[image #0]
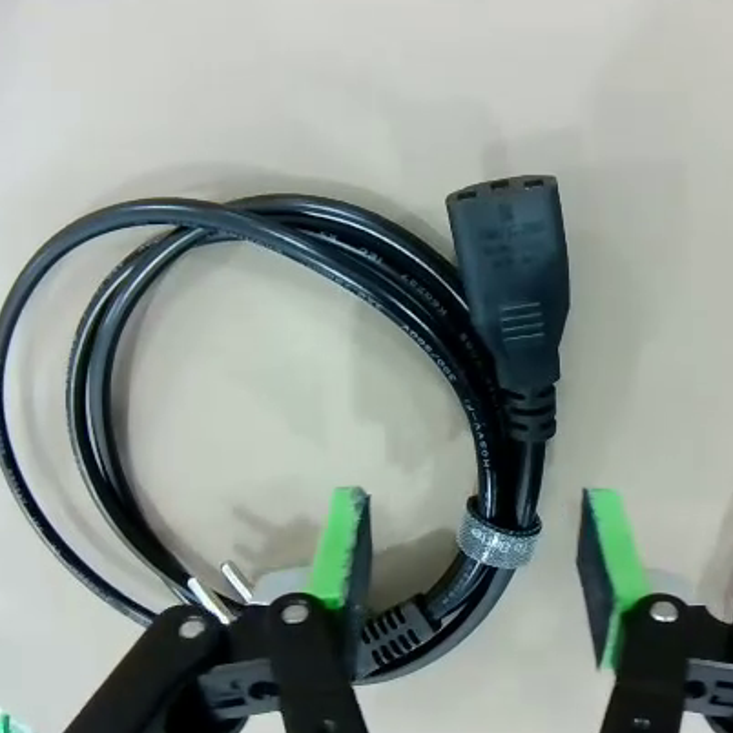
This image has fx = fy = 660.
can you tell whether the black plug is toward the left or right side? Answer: right
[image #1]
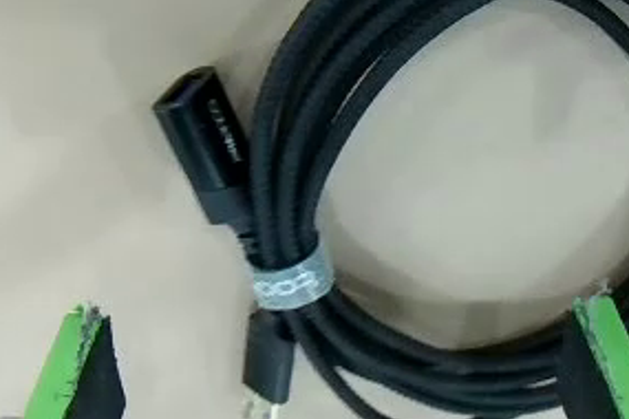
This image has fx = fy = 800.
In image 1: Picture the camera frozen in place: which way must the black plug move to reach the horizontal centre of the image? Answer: right
